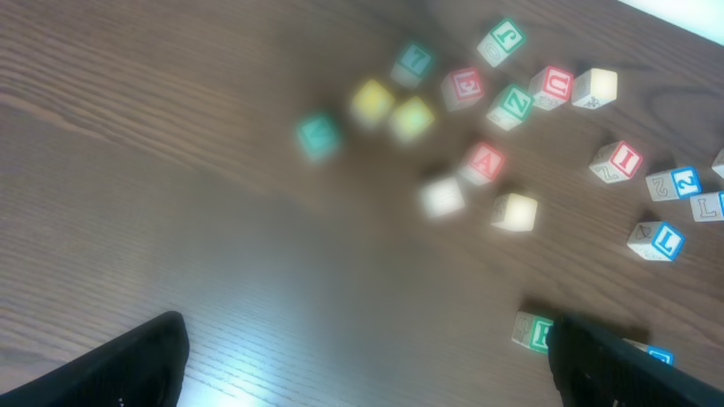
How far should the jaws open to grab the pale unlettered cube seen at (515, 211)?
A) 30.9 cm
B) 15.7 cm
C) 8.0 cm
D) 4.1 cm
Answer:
D
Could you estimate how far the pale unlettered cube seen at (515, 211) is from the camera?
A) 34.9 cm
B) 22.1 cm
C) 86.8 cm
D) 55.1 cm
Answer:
A
